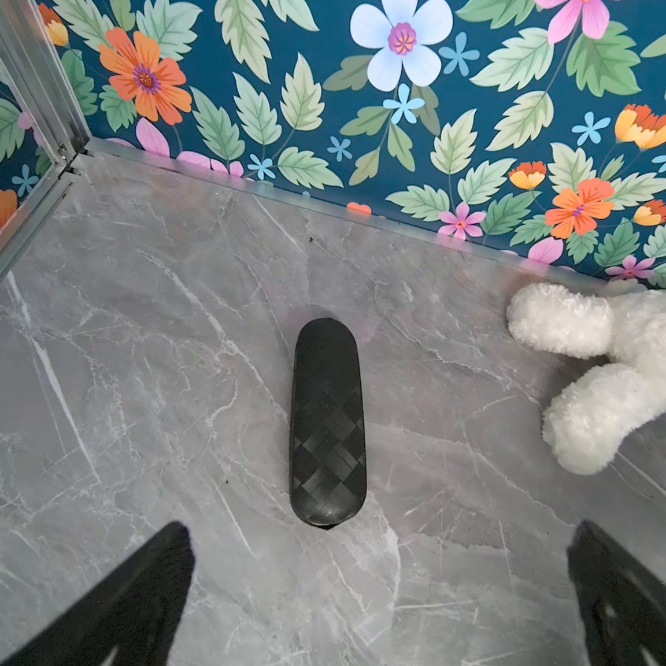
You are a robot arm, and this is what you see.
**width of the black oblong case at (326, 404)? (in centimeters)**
5.9 cm

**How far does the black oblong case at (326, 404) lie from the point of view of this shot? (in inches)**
12.6 in

